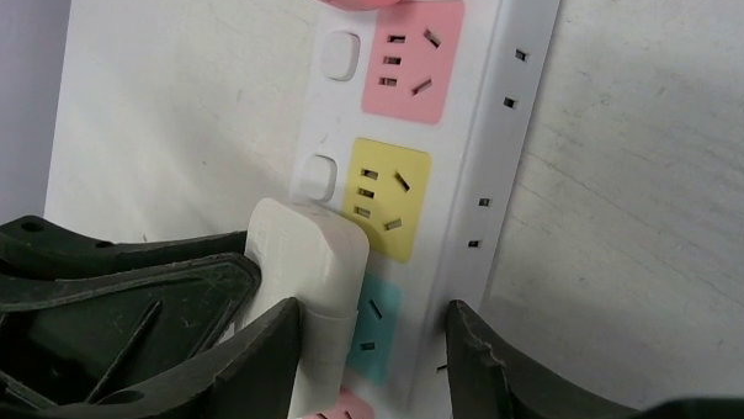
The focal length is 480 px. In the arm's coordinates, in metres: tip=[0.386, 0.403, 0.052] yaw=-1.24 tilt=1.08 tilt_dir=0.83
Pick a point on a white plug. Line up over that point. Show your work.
White plug: at (311, 253)
Going straight down, the gripper lands at: (374, 311)
Offset right in the picture ≈ -0.010 m
Offset up in the picture ≈ 0.018 m
Picture right, in the arm's axes = (cos(yaw), sin(yaw)) = (cos(-1.24), sin(-1.24)) = (0.325, -0.946)
Picture up, in the arm's axes = (-sin(yaw), cos(yaw)) = (0.946, 0.325)
Move = offset right * picture right + offset up * picture up = -0.010 * (0.325, -0.946) + 0.018 * (0.946, 0.325) = (0.014, 0.015) m
New position = tip + move = (0.386, 0.403) + (0.014, 0.015) = (0.400, 0.418) m
Distance to move = sqrt(0.014^2 + 0.015^2) = 0.021 m
Lined up already (within 0.02 m)? 0.021 >= 0.02, so no
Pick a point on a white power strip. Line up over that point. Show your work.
White power strip: at (441, 70)
Going straight down, the gripper lands at: (374, 311)
Offset right in the picture ≈ 0.025 m
Offset up in the picture ≈ 0.067 m
Picture right, in the arm's axes = (cos(yaw), sin(yaw)) = (cos(-1.24), sin(-1.24)) = (0.325, -0.946)
Picture up, in the arm's axes = (-sin(yaw), cos(yaw)) = (0.946, 0.325)
Move = offset right * picture right + offset up * picture up = 0.025 * (0.325, -0.946) + 0.067 * (0.946, 0.325) = (0.072, -0.002) m
New position = tip + move = (0.386, 0.403) + (0.072, -0.002) = (0.458, 0.401) m
Distance to move = sqrt(0.072^2 + (-0.002)^2) = 0.072 m
Lined up already (within 0.02 m)? 0.072 >= 0.02, so no
